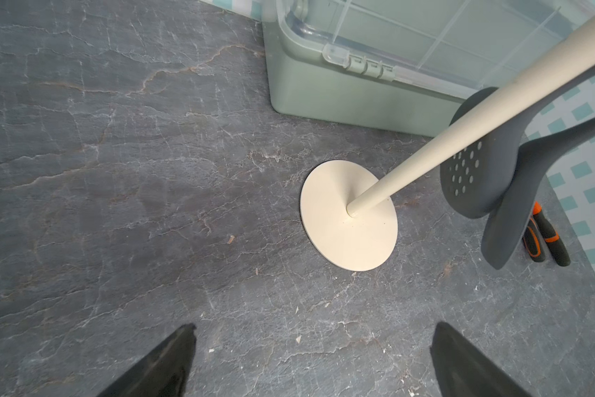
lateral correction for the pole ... right: 12.6 centimetres
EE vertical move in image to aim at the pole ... up
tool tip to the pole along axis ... 7.4 centimetres
